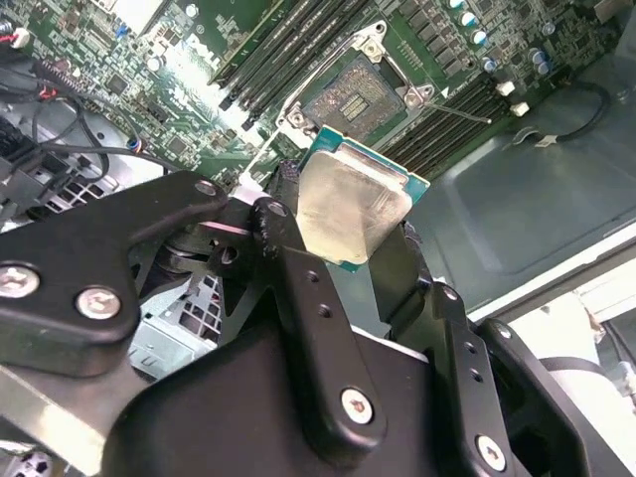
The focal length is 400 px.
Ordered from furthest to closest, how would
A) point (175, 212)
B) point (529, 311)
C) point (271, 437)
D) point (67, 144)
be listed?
point (67, 144) → point (529, 311) → point (175, 212) → point (271, 437)

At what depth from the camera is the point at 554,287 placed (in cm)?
19.2

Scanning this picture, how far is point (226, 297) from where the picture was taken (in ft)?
0.353

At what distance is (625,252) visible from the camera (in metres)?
0.180

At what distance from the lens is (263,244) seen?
0.319ft

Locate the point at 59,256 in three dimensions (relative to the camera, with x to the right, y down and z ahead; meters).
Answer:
(-0.042, 0.003, 0.063)

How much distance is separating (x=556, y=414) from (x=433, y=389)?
0.100ft

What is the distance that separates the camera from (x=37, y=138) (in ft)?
0.973

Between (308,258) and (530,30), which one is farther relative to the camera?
(530,30)

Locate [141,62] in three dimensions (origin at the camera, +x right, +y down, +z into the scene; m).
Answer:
(-0.123, -0.123, 0.275)

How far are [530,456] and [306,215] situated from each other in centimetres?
9.8

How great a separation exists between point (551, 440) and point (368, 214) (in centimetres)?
8.7

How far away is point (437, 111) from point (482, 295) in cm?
14.5

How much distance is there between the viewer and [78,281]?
0.201 feet

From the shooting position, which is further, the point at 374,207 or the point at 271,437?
the point at 374,207

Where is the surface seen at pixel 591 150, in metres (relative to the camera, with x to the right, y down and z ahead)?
(0.163, -0.051, 0.230)

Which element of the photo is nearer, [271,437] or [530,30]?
[271,437]

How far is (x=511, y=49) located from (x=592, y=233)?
14.5cm

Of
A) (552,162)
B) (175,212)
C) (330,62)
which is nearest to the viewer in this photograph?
(175,212)

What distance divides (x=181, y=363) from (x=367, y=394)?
1.020 feet

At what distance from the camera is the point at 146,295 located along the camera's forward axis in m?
0.093

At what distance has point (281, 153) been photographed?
31.4 cm

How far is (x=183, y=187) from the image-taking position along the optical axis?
0.323 ft
